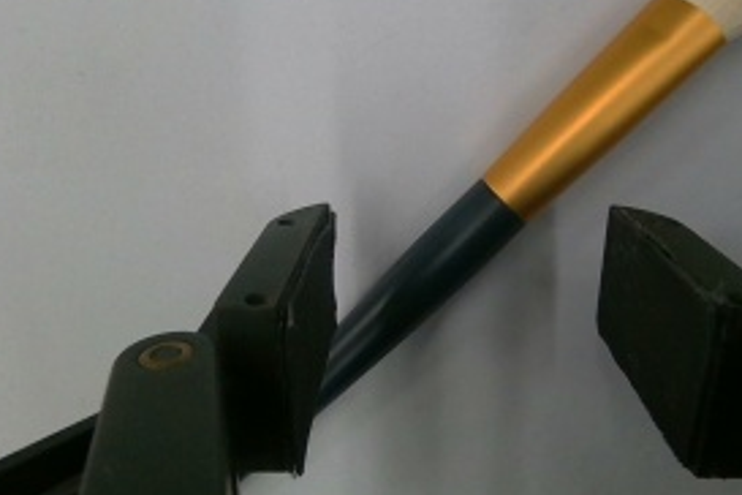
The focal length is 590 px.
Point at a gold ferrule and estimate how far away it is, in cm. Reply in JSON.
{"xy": [672, 36], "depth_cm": 10.2}
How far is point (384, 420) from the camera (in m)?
0.134
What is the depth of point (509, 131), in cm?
11.8
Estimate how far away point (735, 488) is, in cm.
12.8
